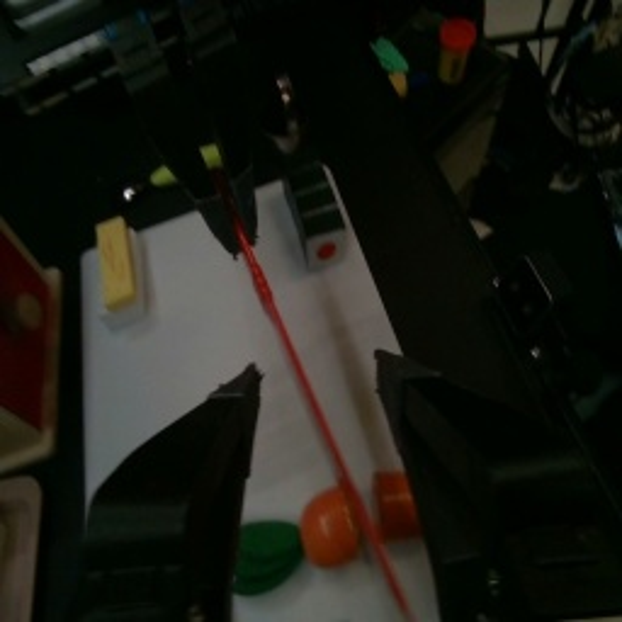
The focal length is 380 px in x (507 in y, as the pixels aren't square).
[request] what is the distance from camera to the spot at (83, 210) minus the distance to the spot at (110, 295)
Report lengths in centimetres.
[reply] 8.7cm
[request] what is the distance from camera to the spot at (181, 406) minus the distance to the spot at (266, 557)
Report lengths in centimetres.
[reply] 6.5cm
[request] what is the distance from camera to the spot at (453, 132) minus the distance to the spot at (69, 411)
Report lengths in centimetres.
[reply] 42.2cm
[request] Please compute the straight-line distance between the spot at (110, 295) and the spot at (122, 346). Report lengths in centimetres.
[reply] 3.9cm
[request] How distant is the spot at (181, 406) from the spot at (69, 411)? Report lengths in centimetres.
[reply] 9.7cm
